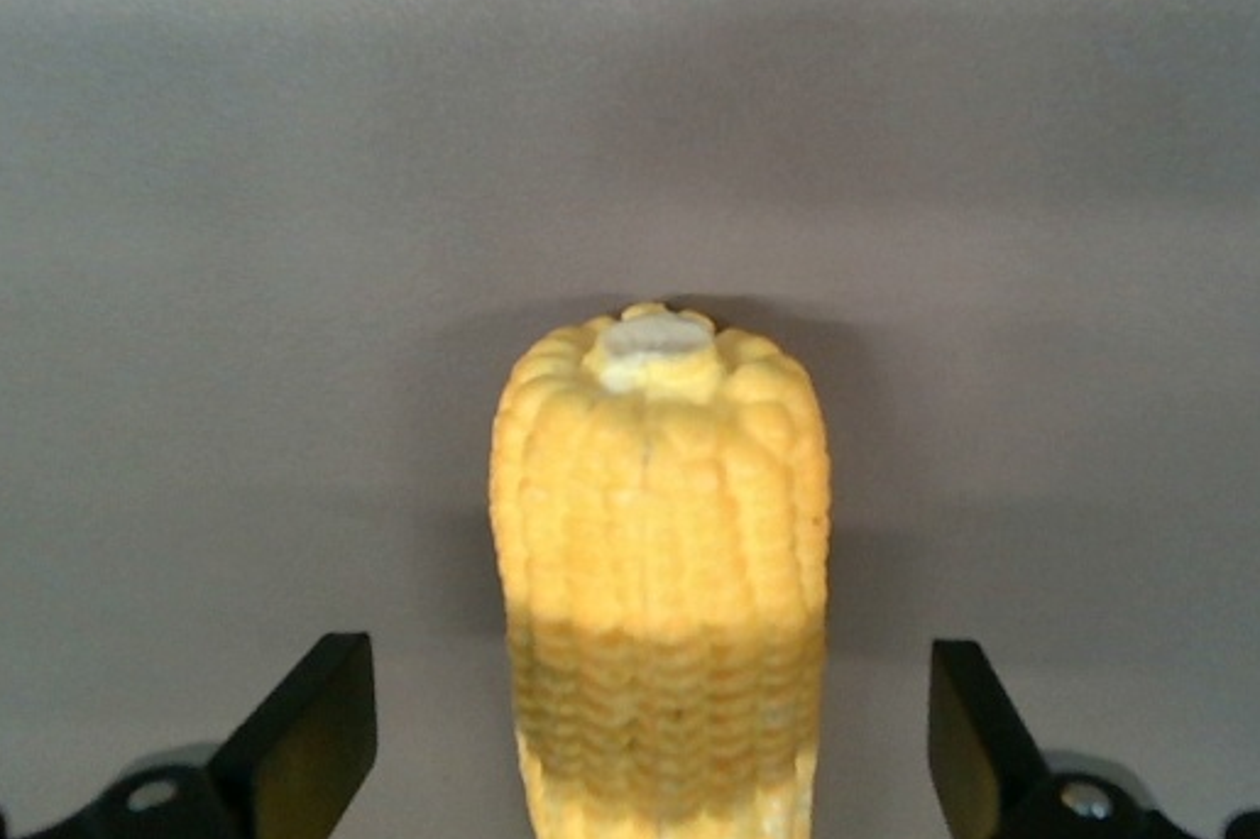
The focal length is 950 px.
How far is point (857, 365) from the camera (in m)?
0.158
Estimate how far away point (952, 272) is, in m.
0.152
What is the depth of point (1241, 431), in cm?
15.7
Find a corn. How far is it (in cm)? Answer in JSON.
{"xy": [659, 483], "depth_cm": 12.0}
